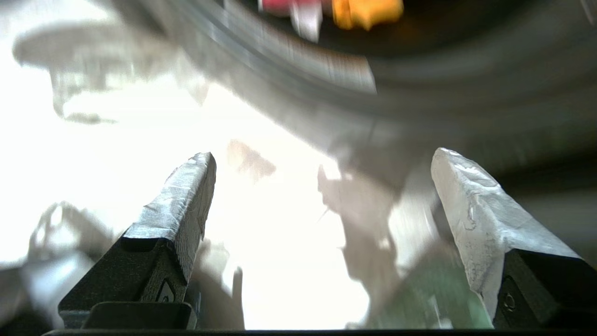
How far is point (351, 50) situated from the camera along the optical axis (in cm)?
33.0

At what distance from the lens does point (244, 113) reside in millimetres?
745

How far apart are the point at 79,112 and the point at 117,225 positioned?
1.032 feet

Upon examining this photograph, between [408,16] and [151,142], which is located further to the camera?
[151,142]

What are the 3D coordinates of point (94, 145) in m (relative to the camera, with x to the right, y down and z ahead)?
(-0.509, -0.059, 0.732)

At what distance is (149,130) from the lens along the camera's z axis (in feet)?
2.424

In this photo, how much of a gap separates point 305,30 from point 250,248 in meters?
0.491

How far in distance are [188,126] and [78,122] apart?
280 mm

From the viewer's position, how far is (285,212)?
693 mm

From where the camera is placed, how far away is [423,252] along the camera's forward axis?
0.664 m

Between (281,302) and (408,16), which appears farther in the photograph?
(281,302)

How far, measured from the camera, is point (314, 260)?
26.35 inches

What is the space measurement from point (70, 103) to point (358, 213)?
0.767 m

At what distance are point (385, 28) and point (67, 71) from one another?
84.1cm

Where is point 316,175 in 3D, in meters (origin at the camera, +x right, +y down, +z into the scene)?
(0.036, 0.014, 0.708)

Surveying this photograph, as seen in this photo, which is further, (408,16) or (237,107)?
(237,107)

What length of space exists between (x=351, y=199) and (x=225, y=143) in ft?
1.081

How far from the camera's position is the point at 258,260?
0.673 m

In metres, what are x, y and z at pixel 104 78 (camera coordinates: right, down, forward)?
(-0.507, -0.235, 0.764)

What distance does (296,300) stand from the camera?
0.653 m

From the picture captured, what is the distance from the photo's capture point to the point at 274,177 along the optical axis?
71.0cm
